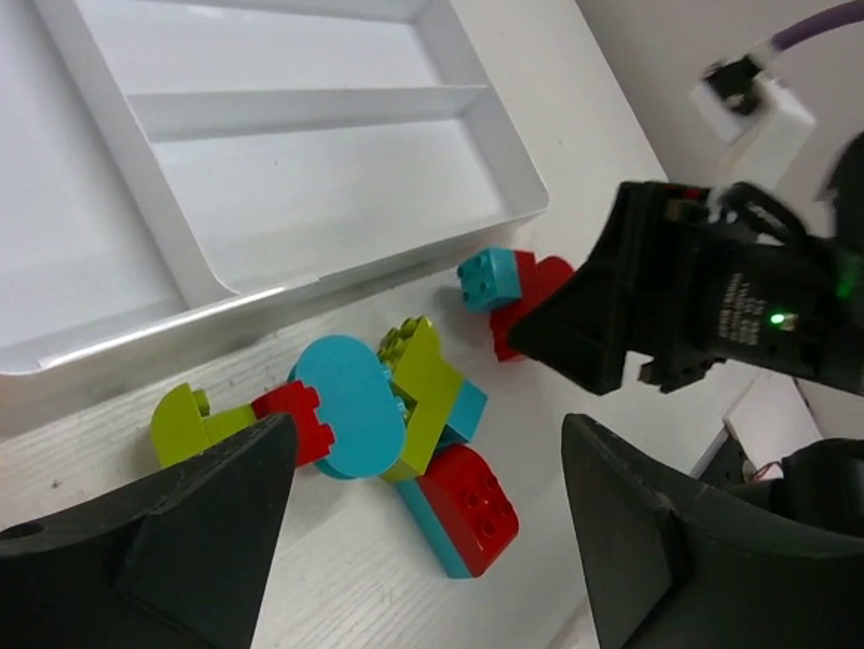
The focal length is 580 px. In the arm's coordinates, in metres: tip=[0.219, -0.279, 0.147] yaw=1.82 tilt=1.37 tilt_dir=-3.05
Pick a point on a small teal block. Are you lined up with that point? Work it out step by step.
Small teal block: at (489, 277)
Where the gripper would land, going straight down: (249, 510)
Gap right in the image ≈ 0.107 m
Gap up in the image ≈ 0.140 m
Image right, in the arm's axes = (cos(yaw), sin(yaw)) = (cos(1.82), sin(1.82)) = (-0.247, 0.969)
Image up, in the arm's axes = (-sin(yaw), cos(yaw)) = (-0.969, -0.247)
Move = gap right * image right + gap up * image up = 0.107 * (-0.247, 0.969) + 0.140 * (-0.969, -0.247) = (-0.162, 0.069) m
New position = tip + move = (0.219, -0.279) + (-0.162, 0.069) = (0.057, -0.210) m
Distance to move = sqrt((-0.162)^2 + 0.069^2) = 0.176 m
Lined up (within 0.02 m)? 0.176 >= 0.02, so no
